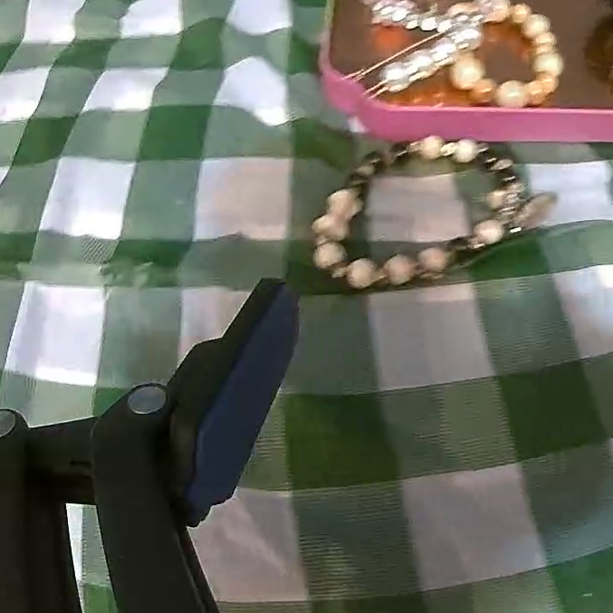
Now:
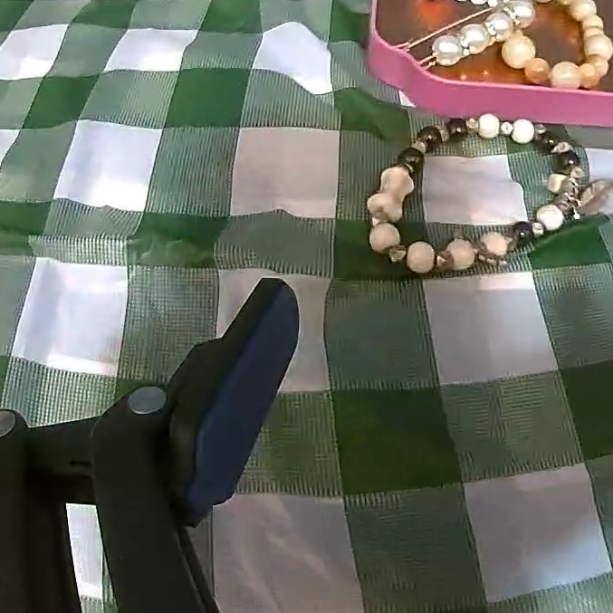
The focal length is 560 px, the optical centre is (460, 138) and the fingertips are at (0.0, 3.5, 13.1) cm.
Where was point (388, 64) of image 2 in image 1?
[340, 94]
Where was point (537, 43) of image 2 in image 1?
[488, 64]
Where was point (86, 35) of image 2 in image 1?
[66, 78]
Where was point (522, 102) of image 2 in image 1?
[470, 123]
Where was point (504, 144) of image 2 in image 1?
[447, 164]
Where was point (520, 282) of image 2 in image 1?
[460, 293]
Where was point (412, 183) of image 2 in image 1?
[357, 205]
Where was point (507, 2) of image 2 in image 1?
[457, 25]
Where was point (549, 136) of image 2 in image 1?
[490, 154]
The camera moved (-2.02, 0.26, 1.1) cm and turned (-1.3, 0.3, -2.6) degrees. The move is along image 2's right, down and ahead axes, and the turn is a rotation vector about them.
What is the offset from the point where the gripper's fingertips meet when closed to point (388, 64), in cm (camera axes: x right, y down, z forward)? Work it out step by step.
Match in image 1: (340, 94)
Lens distortion: small
Corrected for the turn = (340, 94) rotated by (1.3, -0.3, 2.6) degrees = (339, 76)
Shift in x = 339 - 388 = -49 px
Pixels from centre = 339 - 460 = -121 px
Depth = (focal length * move right - pixels from centre * move ahead) / shift = (560 * (-2.02) - (-121) * 1.1) / (-49) = (-1131.2 - (-133.1)) / (-49) = -998.1 / (-49) = 20.4 cm
Right of the camera = (x - centre x) * depth / focal length = (388 - 460) * 20.4 / 560 = -2.6 cm
Down from the camera = (y - centre y) * depth / focal length = (64 - 138) * 20.4 / 560 = -2.7 cm
Offset = (right, down, depth) - fingertips = (-2.6, -2.7, 20.4) - (0.0, 3.5, 13.1) = (-2.6, -6.2, 7.3) cm
Would closing now pinch that exact spot? no
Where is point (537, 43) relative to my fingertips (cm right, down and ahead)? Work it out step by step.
Match in image 1: (488, 64)
Lens distortion: small
Corrected for the turn = (488, 64) rotated by (1.3, -0.3, 2.6) degrees = (489, 52)
Shift in x = 489 - 537 = -48 px
Pixels from centre = 489 - 460 = 29 px
Depth = (focal length * move right - pixels from centre * move ahead) / shift = (560 * (-2.02) - 29 * 1.1) / (-48) = (-1131.2 - 31.9) / (-48) = -1163.1 / (-48) = 24.2 cm
Right of the camera = (x - centre x) * depth / focal length = (537 - 460) * 24.2 / 560 = 3.3 cm
Down from the camera = (y - centre y) * depth / focal length = (43 - 138) * 24.2 / 560 = -4.1 cm
Offset = (right, down, depth) - fingertips = (3.3, -4.1, 24.2) - (0.0, 3.5, 13.1) = (3.3, -7.6, 11.1) cm
Would closing now pinch that exact spot? no
